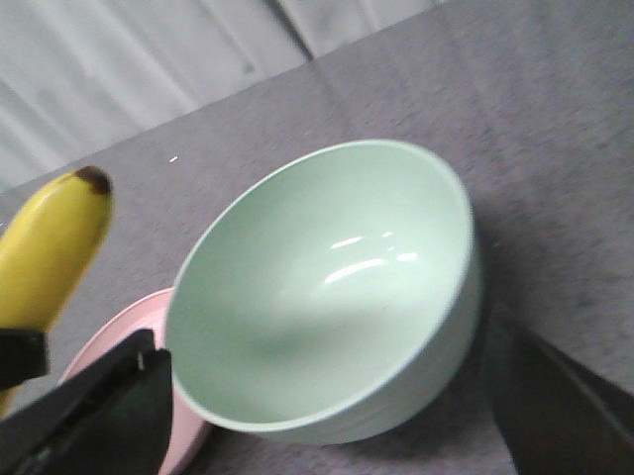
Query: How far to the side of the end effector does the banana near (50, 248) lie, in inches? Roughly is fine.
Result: 5 in to the left
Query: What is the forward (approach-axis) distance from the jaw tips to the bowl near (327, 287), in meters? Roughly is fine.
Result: 0.23 m
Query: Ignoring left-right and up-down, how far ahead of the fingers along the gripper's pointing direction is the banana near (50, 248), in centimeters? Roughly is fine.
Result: 9 cm
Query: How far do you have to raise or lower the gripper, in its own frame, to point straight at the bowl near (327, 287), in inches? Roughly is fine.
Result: 4 in down
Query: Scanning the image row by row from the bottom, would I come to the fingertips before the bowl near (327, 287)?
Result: yes
